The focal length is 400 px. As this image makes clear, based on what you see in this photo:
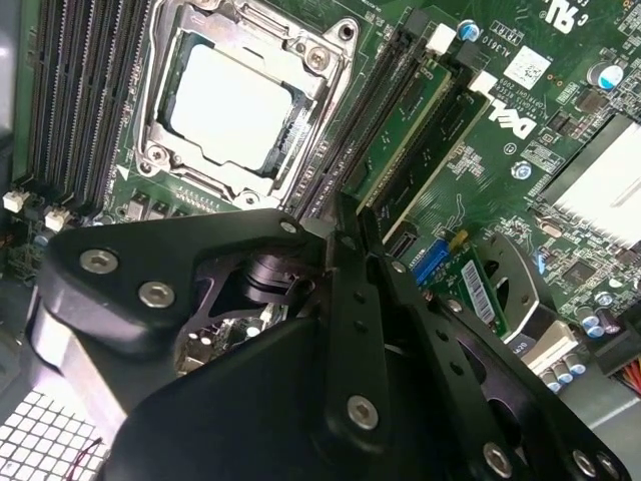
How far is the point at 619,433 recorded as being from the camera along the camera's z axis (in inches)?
7.84

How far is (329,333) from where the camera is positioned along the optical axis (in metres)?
0.08

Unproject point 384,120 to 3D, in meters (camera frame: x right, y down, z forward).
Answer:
(0.027, -0.048, 0.163)

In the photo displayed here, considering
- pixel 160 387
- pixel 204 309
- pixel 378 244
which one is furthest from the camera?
pixel 378 244

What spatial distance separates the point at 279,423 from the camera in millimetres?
62

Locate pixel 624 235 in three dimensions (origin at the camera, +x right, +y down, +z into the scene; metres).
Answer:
(0.132, -0.001, 0.169)

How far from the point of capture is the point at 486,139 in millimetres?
165

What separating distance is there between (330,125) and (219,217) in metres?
0.08

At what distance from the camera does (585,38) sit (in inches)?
5.59

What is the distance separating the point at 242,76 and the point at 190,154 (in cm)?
4.3

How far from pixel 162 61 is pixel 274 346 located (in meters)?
0.13

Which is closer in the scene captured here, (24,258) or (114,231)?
(114,231)

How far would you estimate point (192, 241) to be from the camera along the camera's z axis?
0.09 m

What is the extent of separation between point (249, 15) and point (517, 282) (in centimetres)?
13.6

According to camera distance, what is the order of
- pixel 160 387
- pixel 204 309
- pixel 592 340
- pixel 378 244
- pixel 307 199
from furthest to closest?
1. pixel 592 340
2. pixel 307 199
3. pixel 378 244
4. pixel 204 309
5. pixel 160 387

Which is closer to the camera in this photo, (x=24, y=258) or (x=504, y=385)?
(x=504, y=385)

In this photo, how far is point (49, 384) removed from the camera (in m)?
0.08

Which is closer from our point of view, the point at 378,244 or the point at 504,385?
the point at 504,385

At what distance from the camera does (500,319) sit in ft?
0.44

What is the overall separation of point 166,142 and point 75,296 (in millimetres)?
122

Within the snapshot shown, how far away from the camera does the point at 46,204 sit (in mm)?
190

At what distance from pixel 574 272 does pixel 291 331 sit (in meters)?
0.17

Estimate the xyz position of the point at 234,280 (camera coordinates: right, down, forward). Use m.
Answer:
(-0.023, 0.011, 0.109)
